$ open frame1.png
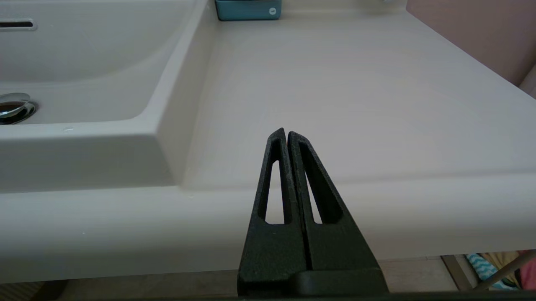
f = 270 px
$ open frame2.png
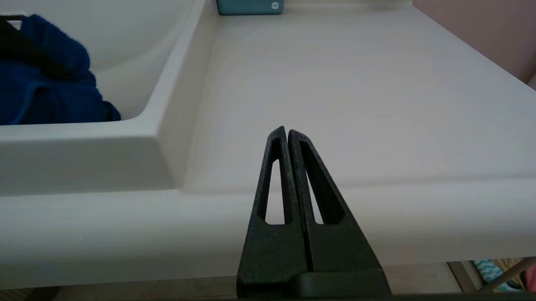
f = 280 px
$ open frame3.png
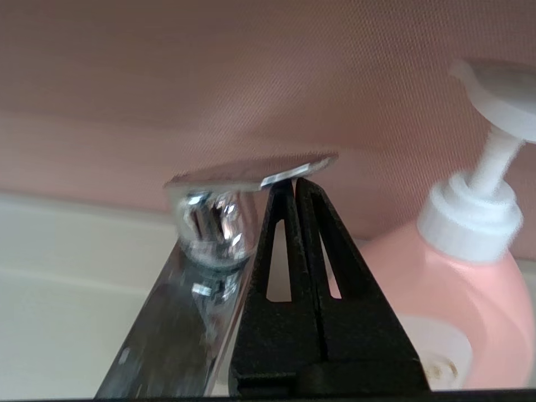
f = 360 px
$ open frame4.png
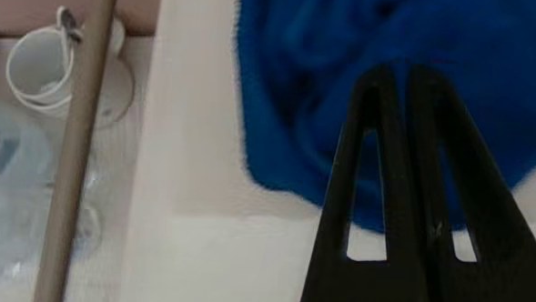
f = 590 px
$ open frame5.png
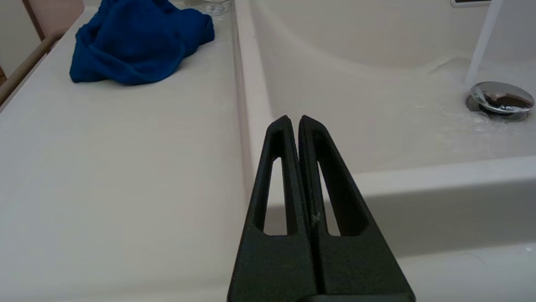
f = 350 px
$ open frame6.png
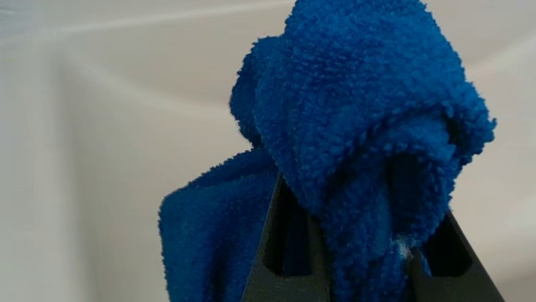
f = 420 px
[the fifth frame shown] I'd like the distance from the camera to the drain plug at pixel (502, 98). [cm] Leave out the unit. 41.3
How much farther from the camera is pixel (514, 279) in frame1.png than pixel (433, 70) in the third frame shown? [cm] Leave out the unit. 59.0
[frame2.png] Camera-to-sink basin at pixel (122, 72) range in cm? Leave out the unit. 43.1
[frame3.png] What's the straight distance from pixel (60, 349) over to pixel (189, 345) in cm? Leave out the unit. 15.8
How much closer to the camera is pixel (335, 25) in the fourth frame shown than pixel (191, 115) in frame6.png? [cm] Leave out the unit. 24.7
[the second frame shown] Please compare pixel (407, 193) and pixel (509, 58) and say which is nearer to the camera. pixel (407, 193)
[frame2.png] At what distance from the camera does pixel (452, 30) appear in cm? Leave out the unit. 58.2
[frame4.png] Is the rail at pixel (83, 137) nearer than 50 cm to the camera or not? yes
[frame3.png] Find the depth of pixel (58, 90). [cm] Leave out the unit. 22.9
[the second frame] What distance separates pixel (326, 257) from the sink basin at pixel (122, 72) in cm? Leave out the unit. 46.2
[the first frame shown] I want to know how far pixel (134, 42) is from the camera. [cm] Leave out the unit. 42.6
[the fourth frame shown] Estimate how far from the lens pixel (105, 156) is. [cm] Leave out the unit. 73.3
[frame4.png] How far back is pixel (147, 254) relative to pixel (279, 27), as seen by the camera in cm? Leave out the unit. 4.1
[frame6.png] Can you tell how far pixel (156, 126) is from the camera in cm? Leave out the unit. 40.5
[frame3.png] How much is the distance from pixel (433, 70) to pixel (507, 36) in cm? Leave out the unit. 3.6
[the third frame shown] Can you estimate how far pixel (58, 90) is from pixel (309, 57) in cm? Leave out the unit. 16.1
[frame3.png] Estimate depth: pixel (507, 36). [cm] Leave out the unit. 17.2
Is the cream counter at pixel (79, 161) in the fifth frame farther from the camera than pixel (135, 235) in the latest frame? no
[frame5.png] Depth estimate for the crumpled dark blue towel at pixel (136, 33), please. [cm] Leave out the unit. 34.2
